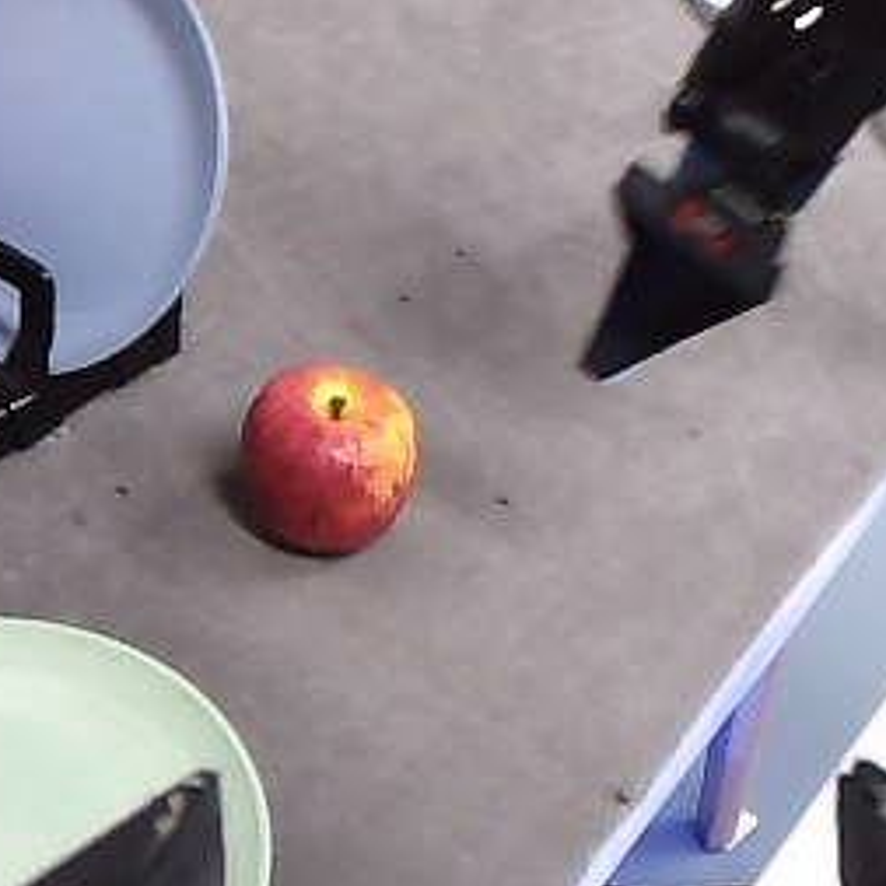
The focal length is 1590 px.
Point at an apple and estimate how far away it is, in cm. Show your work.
Pixel: (334, 446)
Edges: (330, 365), (330, 551)
Size in pixels = 551 - 365 = 186 px
True size ~ 7.6 cm
Depth = focal length * true size / size in pixels = 1590 * 7.6 / 186 = 65.0 cm
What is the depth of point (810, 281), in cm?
86.0
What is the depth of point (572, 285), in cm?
82.2
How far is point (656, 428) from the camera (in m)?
0.755
